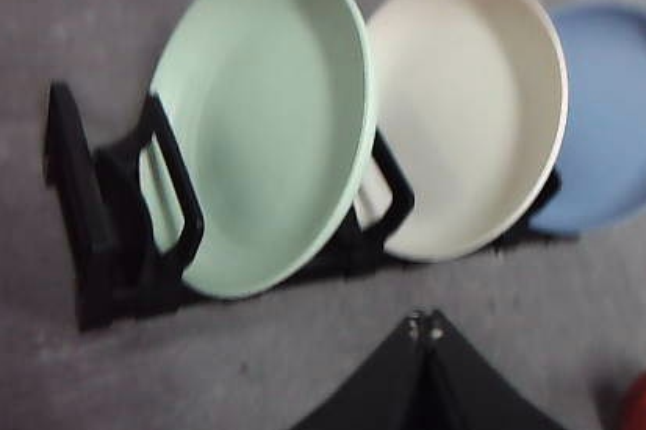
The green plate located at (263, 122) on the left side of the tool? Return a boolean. True
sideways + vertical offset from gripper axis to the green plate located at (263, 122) Left by 0.096 metres, down by 0.038 metres
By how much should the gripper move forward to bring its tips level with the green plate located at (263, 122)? 0.295 metres
